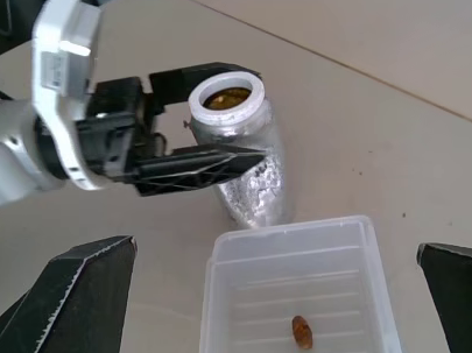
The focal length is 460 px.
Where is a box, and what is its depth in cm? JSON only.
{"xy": [315, 272], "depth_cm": 29.6}
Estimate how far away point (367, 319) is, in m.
0.267
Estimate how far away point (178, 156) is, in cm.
26.1
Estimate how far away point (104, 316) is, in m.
0.083
